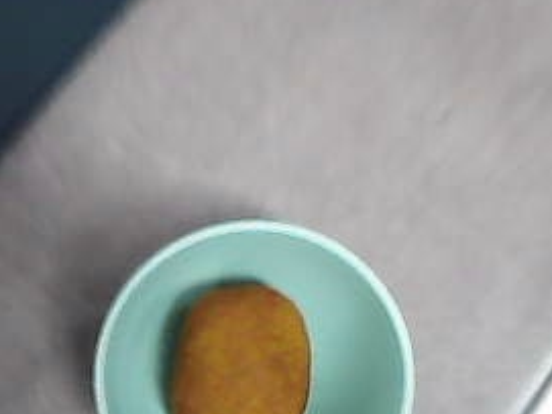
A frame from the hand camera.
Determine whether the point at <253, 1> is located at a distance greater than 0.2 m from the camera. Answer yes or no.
yes

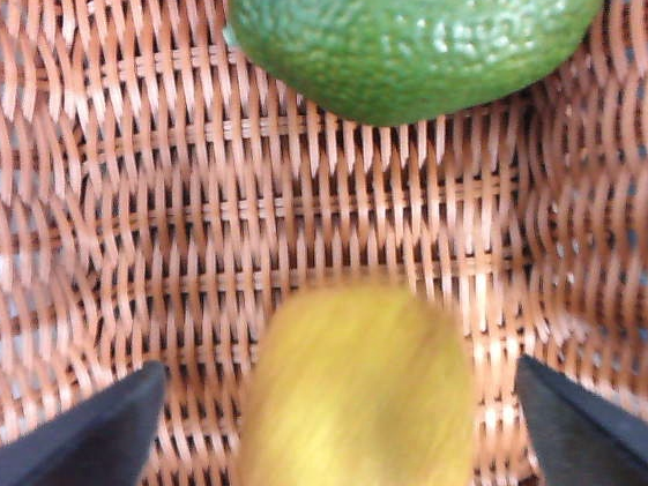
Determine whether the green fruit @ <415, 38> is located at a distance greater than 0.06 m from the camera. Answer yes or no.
yes

